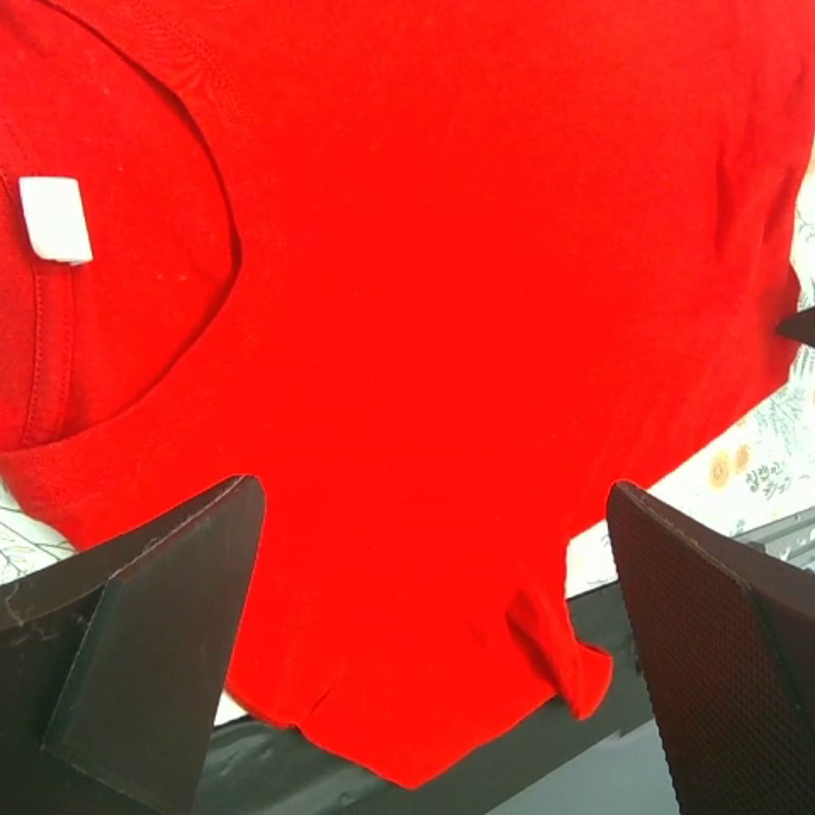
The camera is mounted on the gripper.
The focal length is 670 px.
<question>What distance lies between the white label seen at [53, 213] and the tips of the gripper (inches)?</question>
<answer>6.1</answer>
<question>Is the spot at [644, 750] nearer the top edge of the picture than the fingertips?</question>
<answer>no</answer>
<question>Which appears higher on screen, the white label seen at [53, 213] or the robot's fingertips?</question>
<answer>the white label seen at [53, 213]</answer>
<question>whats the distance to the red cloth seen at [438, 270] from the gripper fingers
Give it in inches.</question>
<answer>7.7</answer>
